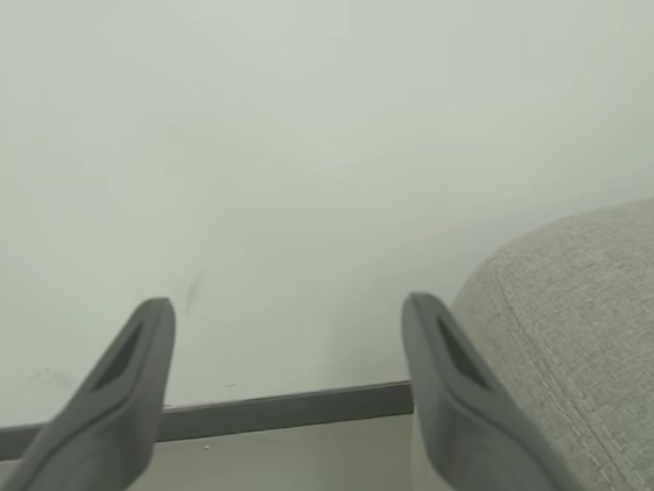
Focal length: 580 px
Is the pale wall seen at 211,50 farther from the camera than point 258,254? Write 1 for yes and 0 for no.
0

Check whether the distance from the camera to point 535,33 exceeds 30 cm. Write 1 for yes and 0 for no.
1

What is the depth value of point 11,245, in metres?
0.550

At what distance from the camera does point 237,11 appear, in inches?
19.3

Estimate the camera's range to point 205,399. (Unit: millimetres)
655

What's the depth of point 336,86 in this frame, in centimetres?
52.4

